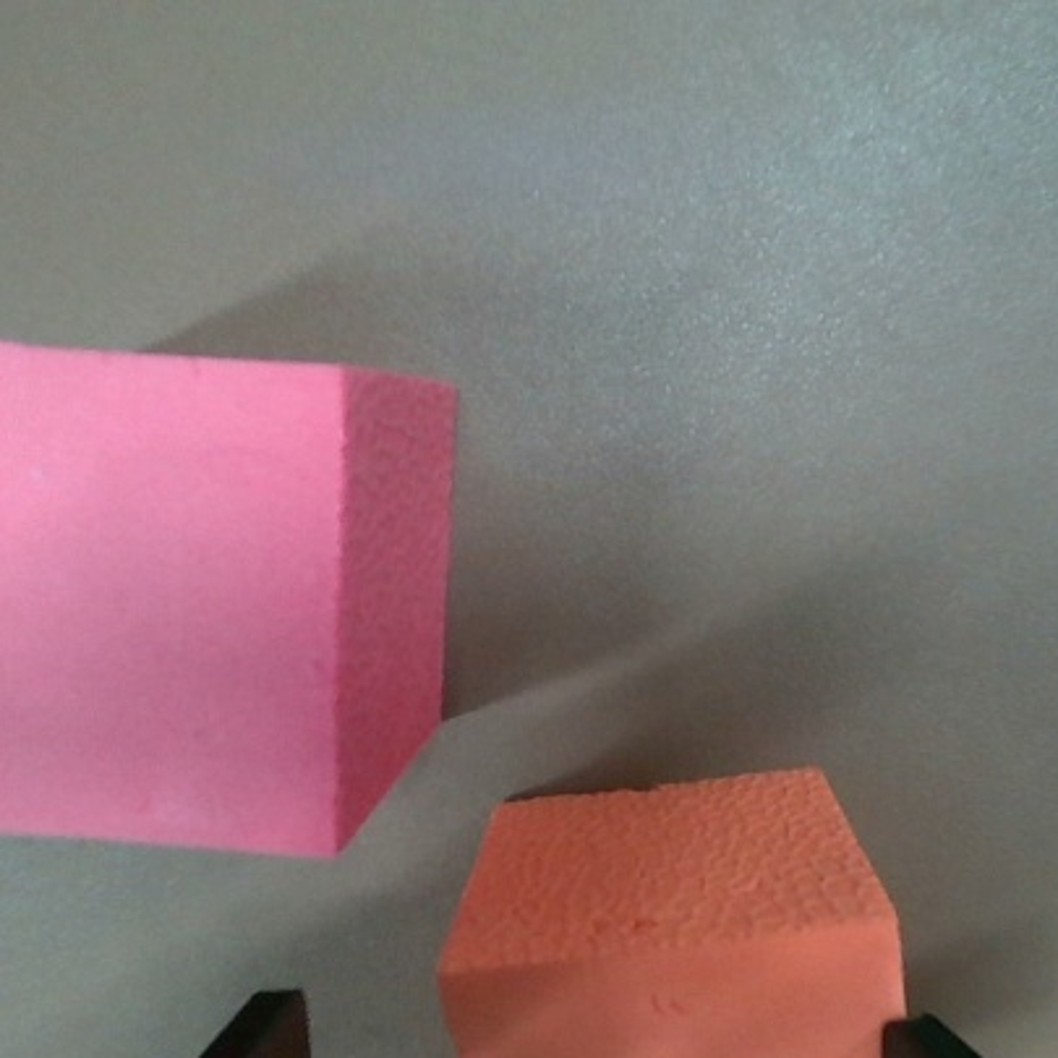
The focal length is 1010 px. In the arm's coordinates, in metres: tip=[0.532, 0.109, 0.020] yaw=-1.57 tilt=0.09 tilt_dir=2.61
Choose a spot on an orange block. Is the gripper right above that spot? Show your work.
Orange block: at (672, 993)
Spot straight below the gripper: (608, 999)
Offset right in the image ~ 0.012 m
Offset up in the image ~ 0.020 m
Image right, in the arm's axes = (cos(yaw), sin(yaw)) = (cos(-1.57), sin(-1.57)) = (0.001, -1.000)
Image up, in the arm's axes = (-sin(yaw), cos(yaw)) = (1.000, 0.001)
Move = offset right * image right + offset up * image up = 0.012 * (0.001, -1.000) + 0.020 * (1.000, 0.001) = (0.020, -0.012) m
New position = tip + move = (0.532, 0.109) + (0.020, -0.012) = (0.552, 0.097) m
Length of the move = sqrt(0.020**2 + (-0.012)**2) = 0.023 m
Lined up (within 0.02 m)? 0.023 >= 0.02, so no
